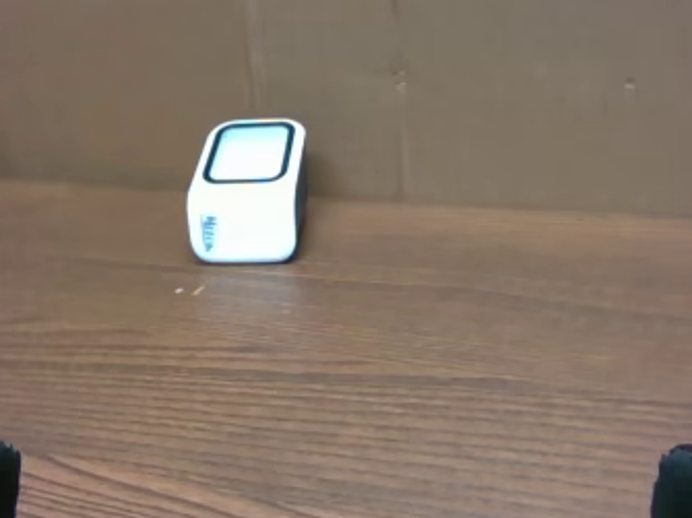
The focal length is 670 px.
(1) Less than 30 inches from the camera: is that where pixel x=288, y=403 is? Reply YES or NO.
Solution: YES
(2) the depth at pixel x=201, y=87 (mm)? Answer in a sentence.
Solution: Relative to the camera, pixel x=201, y=87 sits at a depth of 672 millimetres.
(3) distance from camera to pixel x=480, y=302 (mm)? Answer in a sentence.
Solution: From the lens, pixel x=480, y=302 is about 485 millimetres away.
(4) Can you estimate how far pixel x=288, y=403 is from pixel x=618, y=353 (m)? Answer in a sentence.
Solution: Taking depth into account, pixel x=618, y=353 and pixel x=288, y=403 are 0.206 metres apart.
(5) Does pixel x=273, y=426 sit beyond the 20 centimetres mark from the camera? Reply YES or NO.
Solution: YES
